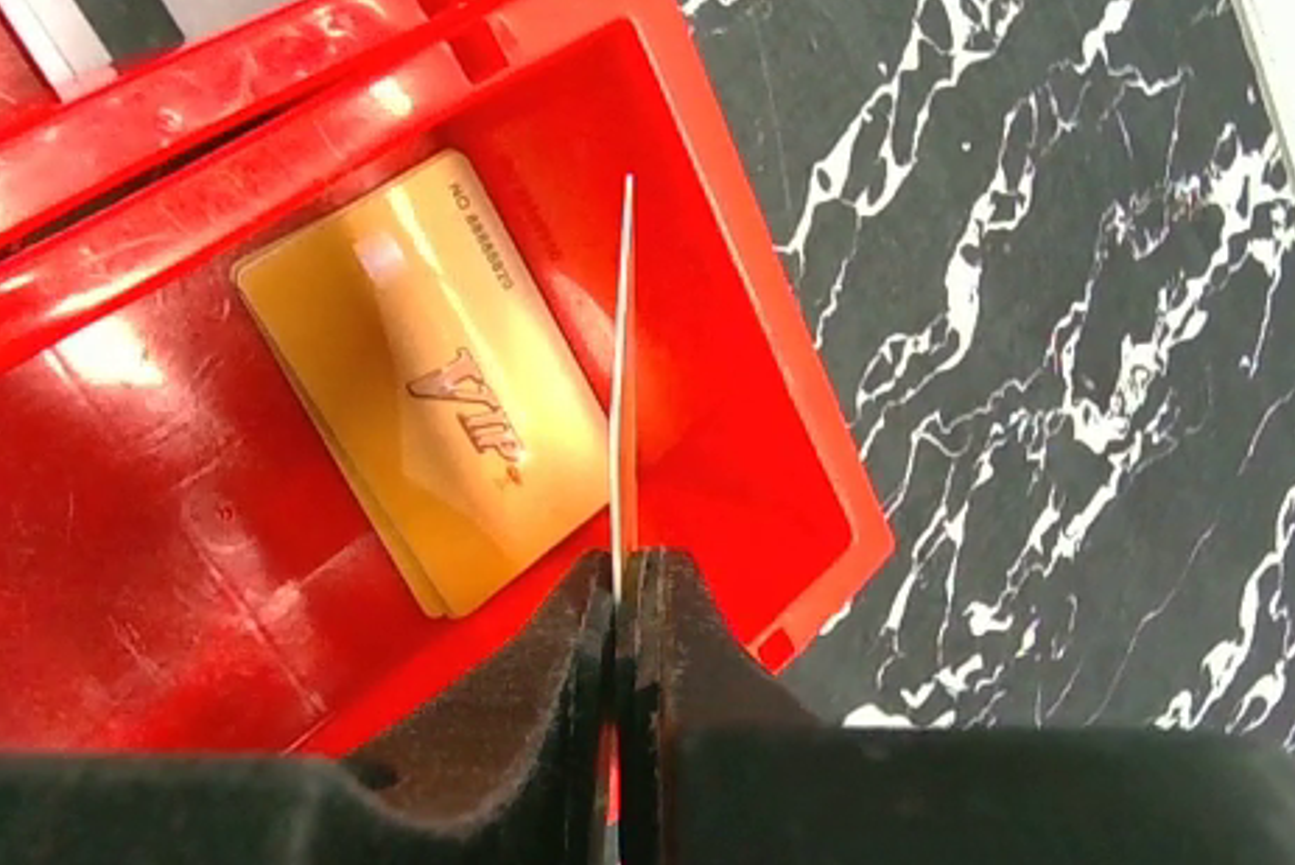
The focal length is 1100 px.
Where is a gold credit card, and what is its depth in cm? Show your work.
Pixel: (406, 320)
Opposite edges: (344, 209), (541, 554)
Span in the image = sqrt((541 - 344)**2 + (554 - 209)**2) = 397 px
Physical span ~ 8.4 cm
Distance from the camera = focal length * physical span / span in the image = 1100 * 8.4 / 397 = 23.3 cm
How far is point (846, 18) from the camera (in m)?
0.290
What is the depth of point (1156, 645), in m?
0.412
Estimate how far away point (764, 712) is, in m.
0.089
